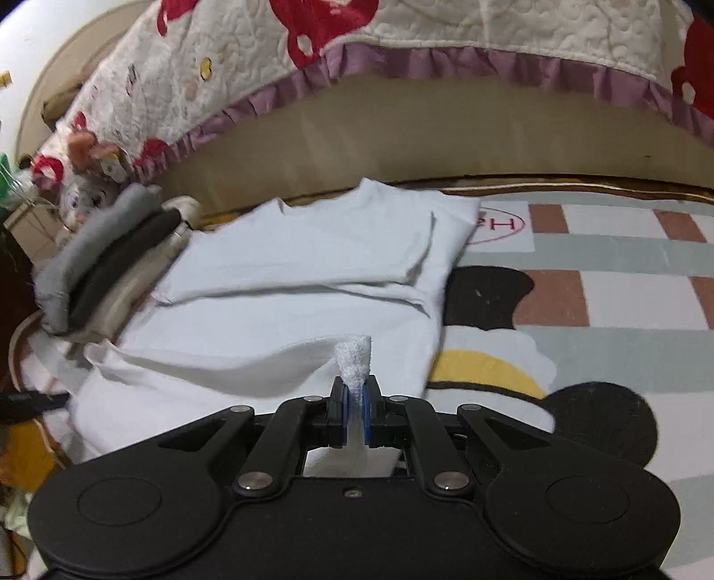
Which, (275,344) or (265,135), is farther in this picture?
(265,135)

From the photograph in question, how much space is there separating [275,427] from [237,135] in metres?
0.62

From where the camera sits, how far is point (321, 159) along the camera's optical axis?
532 millimetres

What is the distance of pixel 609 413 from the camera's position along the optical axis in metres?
0.17

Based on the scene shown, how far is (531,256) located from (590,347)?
0.409 ft

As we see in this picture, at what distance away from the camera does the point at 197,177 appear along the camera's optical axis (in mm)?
651

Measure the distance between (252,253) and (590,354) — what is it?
445 mm

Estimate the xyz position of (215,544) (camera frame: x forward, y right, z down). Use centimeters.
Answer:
(3.9, -2.1, 3.7)

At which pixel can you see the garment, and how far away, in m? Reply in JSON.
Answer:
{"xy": [86, 263], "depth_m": 0.434}

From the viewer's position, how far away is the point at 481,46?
0.30m

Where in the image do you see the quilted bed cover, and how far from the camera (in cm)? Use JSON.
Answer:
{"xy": [401, 35], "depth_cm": 32.2}

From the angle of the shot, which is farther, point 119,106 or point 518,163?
point 119,106

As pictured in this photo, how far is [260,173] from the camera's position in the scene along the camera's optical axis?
1.953 ft

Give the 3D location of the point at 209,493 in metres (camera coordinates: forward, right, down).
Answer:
(0.049, -0.026, 0.034)

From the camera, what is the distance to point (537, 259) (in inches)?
11.82

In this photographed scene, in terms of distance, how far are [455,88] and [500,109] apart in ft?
0.23

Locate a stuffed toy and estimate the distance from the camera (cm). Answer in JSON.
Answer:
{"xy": [85, 196], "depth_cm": 65.2}

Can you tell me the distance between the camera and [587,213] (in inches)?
12.60

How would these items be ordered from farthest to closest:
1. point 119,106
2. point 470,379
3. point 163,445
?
point 119,106 > point 470,379 > point 163,445

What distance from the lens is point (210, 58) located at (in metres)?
0.41
